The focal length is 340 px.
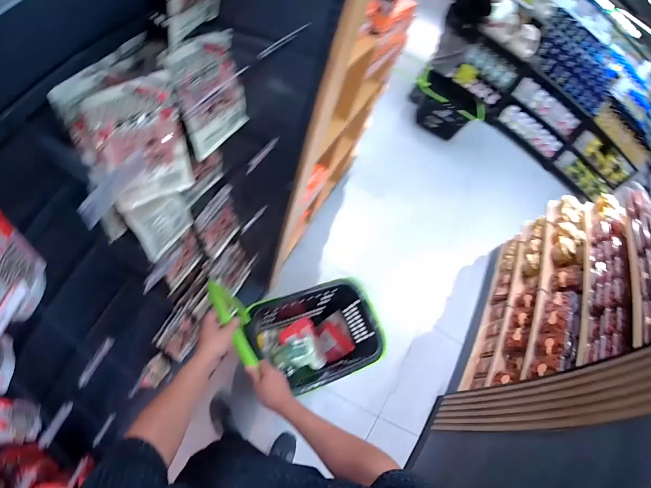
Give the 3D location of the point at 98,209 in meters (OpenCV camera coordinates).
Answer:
(-0.247, -0.040, 0.304)

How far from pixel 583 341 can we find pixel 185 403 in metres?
1.271

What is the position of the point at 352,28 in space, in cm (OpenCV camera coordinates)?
(5.3, -37.7, 49.7)

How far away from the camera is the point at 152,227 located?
0.777 m

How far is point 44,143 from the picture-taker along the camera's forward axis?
450mm

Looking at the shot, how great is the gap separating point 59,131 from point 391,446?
1800mm

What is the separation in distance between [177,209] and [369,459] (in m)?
0.737

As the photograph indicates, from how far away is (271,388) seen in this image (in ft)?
1.894

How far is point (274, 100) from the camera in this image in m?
0.676

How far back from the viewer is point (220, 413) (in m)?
1.330

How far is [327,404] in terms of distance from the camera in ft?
4.960

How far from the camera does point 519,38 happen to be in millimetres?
2204

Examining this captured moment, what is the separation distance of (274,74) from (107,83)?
340 mm

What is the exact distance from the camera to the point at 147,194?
22.97 inches

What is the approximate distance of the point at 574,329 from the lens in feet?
3.535

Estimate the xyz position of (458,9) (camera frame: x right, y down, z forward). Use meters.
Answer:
(1.105, -1.885, 2.056)
